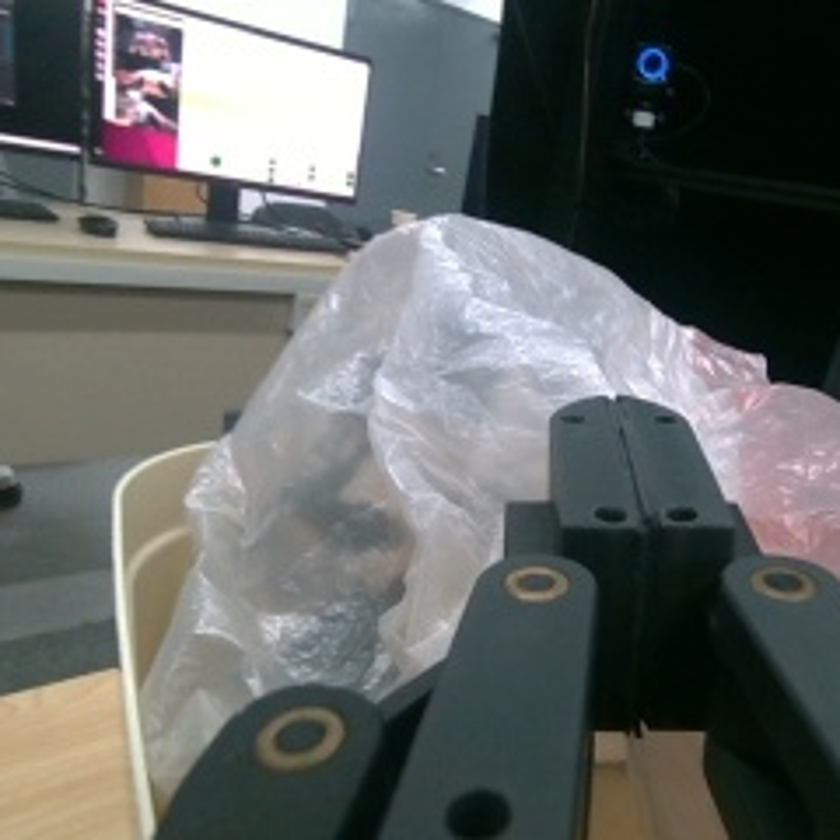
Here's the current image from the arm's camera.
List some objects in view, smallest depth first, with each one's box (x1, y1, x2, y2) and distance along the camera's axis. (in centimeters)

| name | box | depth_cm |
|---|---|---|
| black computer mouse | [77, 214, 119, 238] | 145.0 |
| black keyboard | [144, 217, 350, 252] | 162.9 |
| computer monitor | [88, 0, 371, 224] | 169.2 |

